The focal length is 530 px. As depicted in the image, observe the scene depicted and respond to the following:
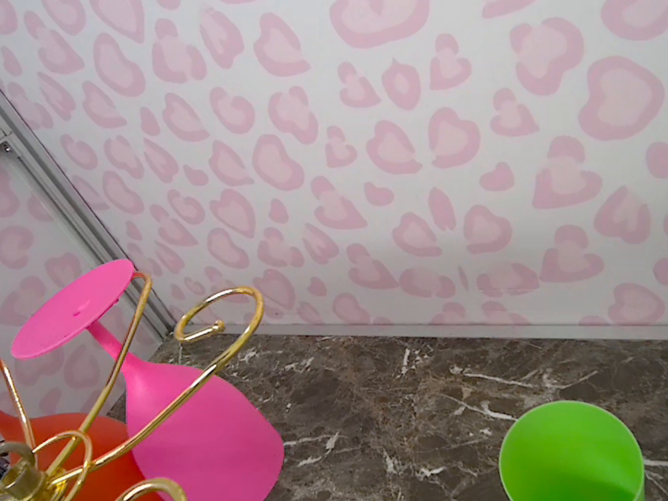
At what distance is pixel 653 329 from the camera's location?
54.0cm

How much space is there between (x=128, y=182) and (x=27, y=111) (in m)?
0.16

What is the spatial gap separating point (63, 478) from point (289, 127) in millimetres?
446

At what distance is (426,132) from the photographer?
550 mm

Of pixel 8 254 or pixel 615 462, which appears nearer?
pixel 615 462

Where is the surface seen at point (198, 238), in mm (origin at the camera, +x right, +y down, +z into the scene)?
(-200, -15, 829)

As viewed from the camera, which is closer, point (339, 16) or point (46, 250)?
point (339, 16)

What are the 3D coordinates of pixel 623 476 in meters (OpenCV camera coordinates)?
(0.184, 0.134, 0.314)

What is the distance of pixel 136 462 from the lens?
365mm

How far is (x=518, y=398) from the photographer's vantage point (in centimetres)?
54.6

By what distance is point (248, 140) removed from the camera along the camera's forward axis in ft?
2.18

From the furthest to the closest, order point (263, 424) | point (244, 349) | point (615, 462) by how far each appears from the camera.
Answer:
point (244, 349)
point (263, 424)
point (615, 462)

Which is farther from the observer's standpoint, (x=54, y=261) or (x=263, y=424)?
(x=54, y=261)

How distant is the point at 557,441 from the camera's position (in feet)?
1.11

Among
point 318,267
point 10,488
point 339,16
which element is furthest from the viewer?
point 318,267

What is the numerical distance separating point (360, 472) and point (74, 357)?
552mm

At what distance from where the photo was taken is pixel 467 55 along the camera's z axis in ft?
1.59

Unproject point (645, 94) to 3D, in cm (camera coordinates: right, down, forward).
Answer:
(26.8, -12.5, 43.1)

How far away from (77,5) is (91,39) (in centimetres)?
3.5

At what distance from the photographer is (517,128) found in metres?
0.50

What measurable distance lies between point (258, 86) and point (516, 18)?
0.29m

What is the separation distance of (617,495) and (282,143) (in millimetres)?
482

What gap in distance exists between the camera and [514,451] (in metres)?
0.33
